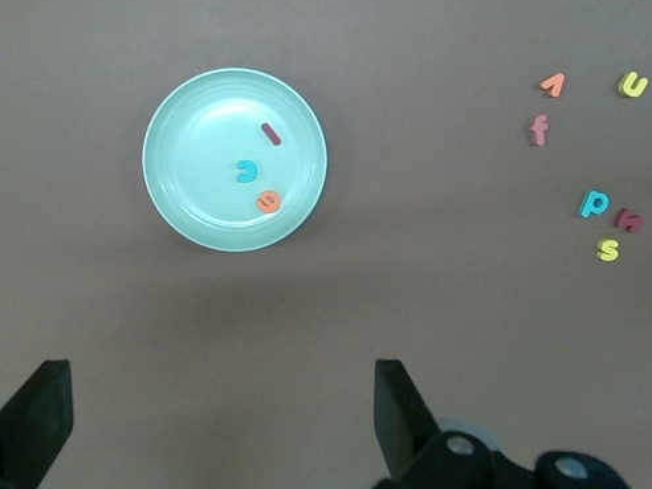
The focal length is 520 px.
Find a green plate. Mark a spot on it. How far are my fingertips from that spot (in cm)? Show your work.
Where the fingertips would meet: pixel (225, 370), depth: about 16.4 cm
Green plate: pixel (233, 157), depth: about 56.8 cm
Forward = object depth - fingertip depth = 56.8 - 16.4 = 40.4 cm
Right of the fingertips: about -1.6 cm
Down from the fingertips: about -8.4 cm
Straight-line distance = sqrt(forward^2 + right^2 + down^2) = sqrt(40.4^2 + (-1.6)^2 + (-8.4)^2) = 41.3 cm
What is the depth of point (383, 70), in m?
0.563
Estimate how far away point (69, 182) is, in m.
0.579
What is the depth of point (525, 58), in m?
0.561
